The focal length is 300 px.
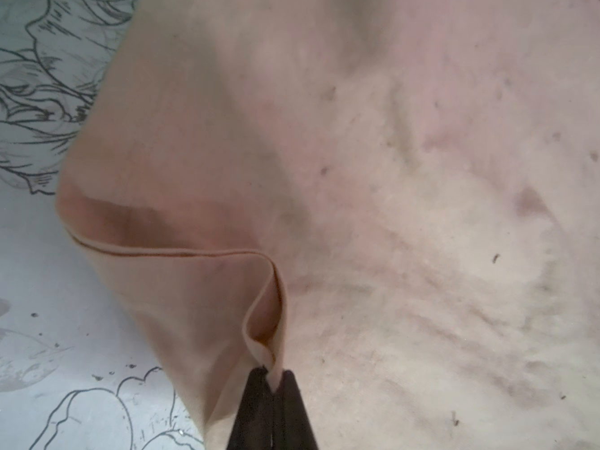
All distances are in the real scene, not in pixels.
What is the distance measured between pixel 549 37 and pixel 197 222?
6.28 inches

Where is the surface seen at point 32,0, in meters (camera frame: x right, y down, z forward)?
(-0.094, -0.074, 0.095)

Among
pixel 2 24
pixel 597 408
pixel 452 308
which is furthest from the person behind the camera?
pixel 597 408

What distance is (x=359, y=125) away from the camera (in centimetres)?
11.4

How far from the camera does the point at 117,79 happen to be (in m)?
0.102

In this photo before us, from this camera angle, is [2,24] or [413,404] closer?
[2,24]

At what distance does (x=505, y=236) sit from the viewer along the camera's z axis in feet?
0.446

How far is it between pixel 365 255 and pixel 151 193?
8.4 centimetres

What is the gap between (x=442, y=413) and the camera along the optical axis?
140 millimetres

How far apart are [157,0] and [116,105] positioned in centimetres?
3.9

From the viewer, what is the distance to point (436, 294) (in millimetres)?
132

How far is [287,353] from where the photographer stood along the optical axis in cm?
12.3

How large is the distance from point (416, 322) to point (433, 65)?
0.096m

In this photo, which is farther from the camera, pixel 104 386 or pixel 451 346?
pixel 451 346

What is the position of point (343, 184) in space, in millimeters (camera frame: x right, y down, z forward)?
(16, -15, 116)

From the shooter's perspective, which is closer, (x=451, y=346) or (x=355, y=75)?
(x=355, y=75)

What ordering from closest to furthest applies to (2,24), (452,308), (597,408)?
(2,24)
(452,308)
(597,408)

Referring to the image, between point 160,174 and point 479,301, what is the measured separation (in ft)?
0.461

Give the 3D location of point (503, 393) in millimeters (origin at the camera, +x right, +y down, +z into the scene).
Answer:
(91, 71, 148)

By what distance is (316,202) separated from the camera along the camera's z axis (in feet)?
0.379

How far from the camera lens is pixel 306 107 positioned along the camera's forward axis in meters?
0.110

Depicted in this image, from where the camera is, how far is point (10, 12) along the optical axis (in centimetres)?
9.3

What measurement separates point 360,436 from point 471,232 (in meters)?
0.092
